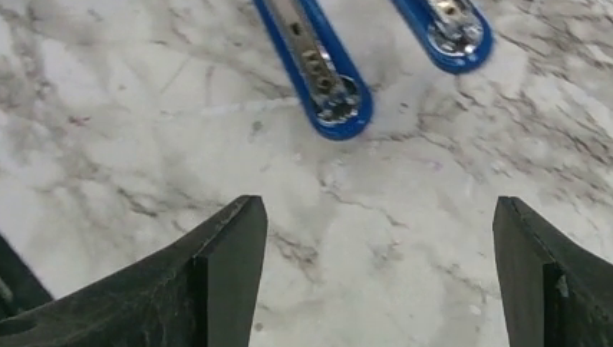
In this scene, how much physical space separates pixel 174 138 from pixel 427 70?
0.497ft

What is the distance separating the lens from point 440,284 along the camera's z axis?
31.2 cm

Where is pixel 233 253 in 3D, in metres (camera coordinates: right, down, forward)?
(-0.013, 0.015, 0.122)

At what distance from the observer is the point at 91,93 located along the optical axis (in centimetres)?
40.2

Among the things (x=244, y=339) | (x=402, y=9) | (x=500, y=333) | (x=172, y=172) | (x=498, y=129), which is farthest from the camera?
(x=172, y=172)

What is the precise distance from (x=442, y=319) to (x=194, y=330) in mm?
228

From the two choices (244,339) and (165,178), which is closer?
(244,339)

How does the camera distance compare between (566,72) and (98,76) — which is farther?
(98,76)

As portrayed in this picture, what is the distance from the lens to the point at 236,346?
0.13 m

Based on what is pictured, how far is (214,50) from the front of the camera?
38.4 centimetres

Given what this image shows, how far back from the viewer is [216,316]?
11.2cm

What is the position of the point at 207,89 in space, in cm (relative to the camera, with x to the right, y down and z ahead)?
(-5.7, -5.0, 37.8)

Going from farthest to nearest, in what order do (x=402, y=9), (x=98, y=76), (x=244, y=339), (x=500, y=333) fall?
1. (x=98, y=76)
2. (x=402, y=9)
3. (x=500, y=333)
4. (x=244, y=339)

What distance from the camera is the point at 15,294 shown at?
15.13 inches

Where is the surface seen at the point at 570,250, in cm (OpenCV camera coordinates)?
(4.5, 1.3, 10.3)

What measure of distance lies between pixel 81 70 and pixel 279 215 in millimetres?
164

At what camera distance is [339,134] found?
1.121 ft

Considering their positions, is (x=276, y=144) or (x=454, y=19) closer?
(x=454, y=19)

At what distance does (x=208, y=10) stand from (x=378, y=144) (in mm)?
140

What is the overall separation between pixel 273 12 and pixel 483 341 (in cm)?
20.7

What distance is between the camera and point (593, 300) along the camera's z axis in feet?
0.26

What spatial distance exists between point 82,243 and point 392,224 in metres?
0.18

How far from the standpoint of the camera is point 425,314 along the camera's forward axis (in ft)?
1.02
